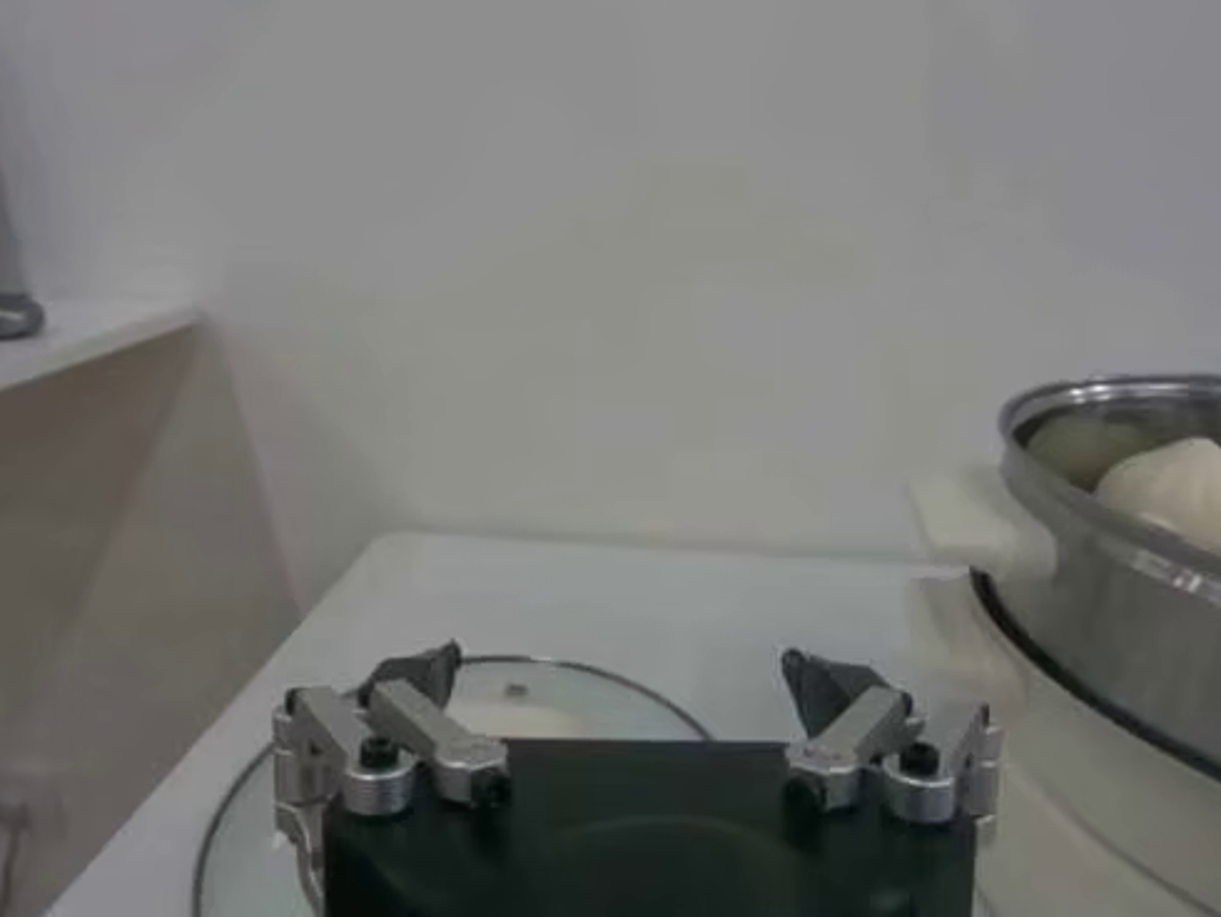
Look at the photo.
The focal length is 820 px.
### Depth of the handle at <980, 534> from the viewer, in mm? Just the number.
325

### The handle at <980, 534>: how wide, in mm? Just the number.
45

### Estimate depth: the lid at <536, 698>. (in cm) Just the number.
52.4

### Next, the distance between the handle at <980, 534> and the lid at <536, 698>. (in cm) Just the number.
30.2

